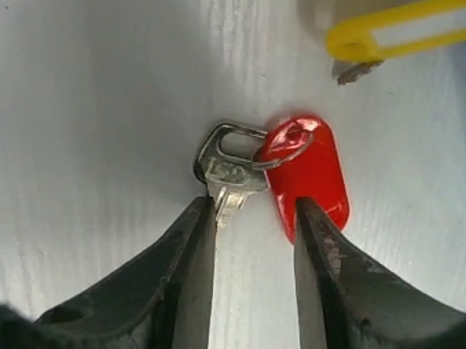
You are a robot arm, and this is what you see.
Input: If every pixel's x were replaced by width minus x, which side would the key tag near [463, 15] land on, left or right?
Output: left
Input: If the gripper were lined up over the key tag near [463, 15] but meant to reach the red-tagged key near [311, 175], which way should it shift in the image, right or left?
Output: left
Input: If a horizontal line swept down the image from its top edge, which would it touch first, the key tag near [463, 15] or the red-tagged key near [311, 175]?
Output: the key tag
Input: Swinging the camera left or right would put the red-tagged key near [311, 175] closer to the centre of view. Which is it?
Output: right
